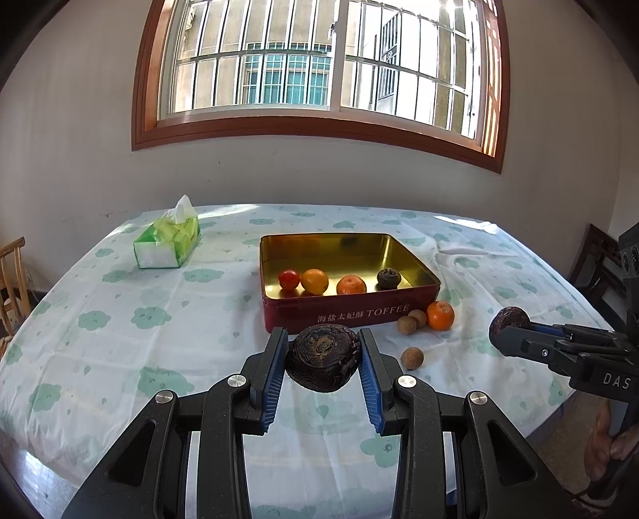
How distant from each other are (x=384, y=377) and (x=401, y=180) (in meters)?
0.885

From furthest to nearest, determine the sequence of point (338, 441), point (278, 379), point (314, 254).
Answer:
point (314, 254), point (338, 441), point (278, 379)

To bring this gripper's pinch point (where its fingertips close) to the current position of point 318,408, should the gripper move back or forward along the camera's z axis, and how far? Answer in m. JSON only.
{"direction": "forward", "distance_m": 0.068}

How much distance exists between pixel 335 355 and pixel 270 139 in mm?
795

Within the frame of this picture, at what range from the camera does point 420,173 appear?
2.716 ft

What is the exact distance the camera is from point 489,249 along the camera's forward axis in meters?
0.577

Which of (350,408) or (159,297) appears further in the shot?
(159,297)

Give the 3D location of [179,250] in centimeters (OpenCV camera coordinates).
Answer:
(-24.3, -3.5, 37.3)

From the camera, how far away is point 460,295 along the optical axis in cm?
36.9

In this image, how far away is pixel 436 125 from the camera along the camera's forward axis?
931mm

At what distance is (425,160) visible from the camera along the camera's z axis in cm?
80.4

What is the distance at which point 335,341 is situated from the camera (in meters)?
0.108

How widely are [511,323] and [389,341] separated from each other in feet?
0.532

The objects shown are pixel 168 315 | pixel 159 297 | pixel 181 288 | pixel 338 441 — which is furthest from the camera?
pixel 181 288

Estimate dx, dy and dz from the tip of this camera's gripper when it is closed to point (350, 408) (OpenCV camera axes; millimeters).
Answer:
(28, 92, 69)

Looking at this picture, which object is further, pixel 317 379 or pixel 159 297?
pixel 159 297

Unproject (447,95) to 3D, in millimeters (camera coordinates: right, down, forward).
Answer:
(614, -851, 850)

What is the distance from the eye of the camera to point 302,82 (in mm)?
794

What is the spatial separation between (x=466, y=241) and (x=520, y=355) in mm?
579

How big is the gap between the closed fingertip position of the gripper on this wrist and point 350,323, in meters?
0.169

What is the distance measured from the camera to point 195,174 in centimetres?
73.7

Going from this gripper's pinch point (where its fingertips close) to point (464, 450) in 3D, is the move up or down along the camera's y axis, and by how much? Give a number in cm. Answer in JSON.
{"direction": "down", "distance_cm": 2.2}

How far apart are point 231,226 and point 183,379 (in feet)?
1.384

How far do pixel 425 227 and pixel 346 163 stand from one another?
1.156ft

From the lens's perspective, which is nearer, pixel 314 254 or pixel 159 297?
pixel 159 297

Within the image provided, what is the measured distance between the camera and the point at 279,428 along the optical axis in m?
0.176

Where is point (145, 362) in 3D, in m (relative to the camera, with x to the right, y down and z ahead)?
(-0.194, 0.102, 0.207)
